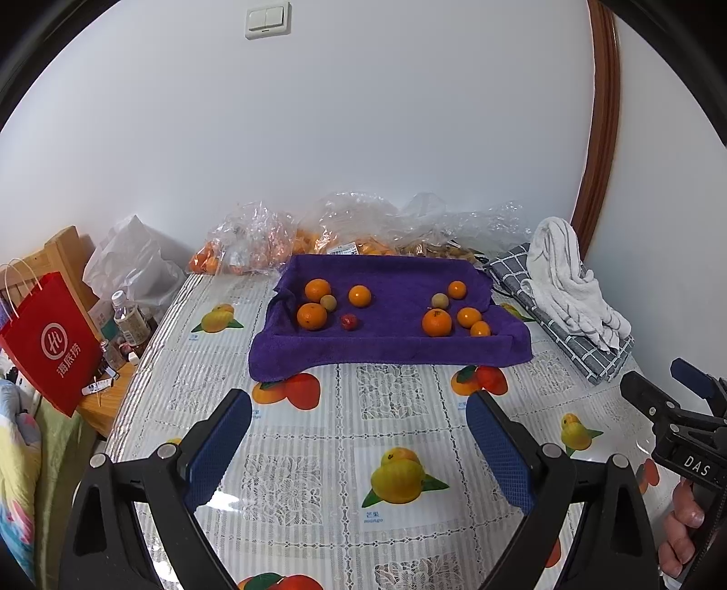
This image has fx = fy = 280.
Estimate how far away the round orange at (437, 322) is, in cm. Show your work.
Physical span ≈ 4.2 cm
Endpoints: (421, 322), (451, 322)
Span in the image = 451 - 421 = 30 px
Depth = focal length · physical span / span in the image = 280 · 4.2 / 30 = 39.2 cm
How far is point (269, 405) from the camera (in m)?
0.299
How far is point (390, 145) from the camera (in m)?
0.481
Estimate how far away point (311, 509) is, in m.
0.212
